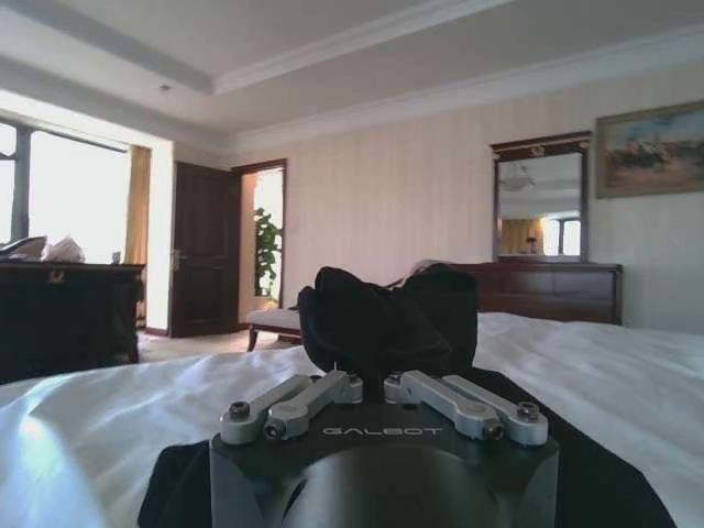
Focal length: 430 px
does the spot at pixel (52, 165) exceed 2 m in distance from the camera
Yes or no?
yes
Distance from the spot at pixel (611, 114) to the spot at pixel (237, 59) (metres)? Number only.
2.98
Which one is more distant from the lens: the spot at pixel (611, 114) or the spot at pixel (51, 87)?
spot at pixel (51, 87)
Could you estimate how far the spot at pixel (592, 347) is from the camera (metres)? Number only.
0.95
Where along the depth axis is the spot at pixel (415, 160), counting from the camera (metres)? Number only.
4.03
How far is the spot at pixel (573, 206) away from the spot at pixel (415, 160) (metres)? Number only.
1.43
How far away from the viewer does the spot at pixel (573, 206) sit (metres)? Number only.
3.28
